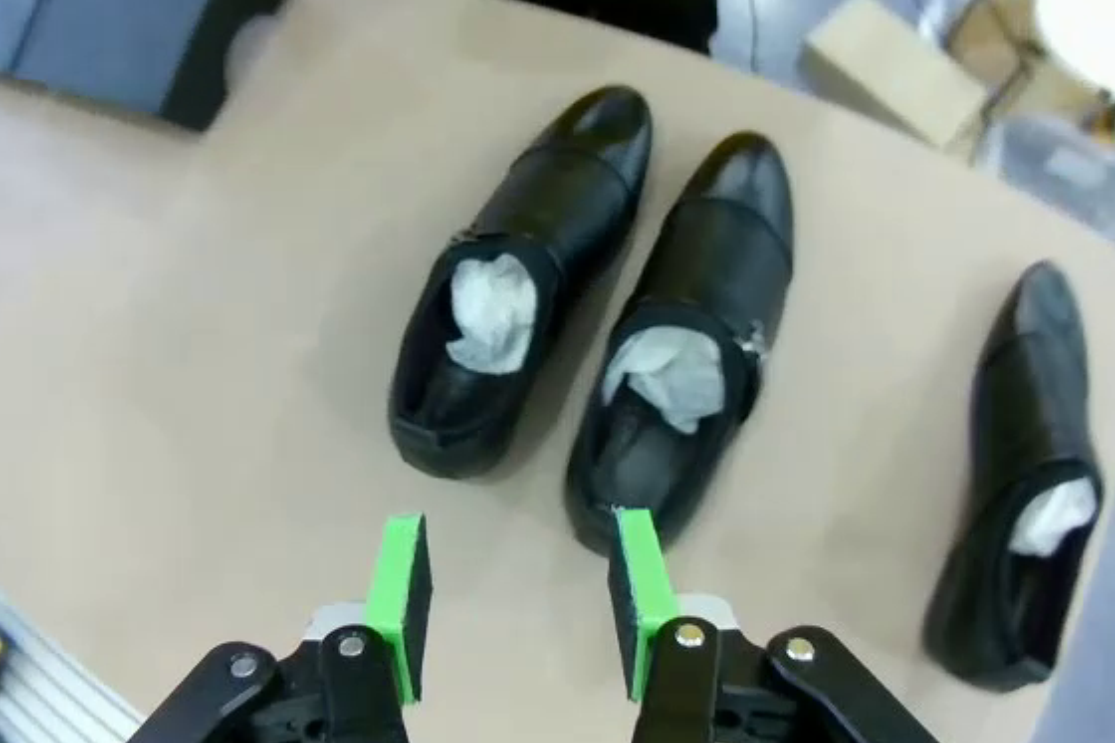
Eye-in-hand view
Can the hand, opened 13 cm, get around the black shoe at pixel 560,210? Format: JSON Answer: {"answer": true}
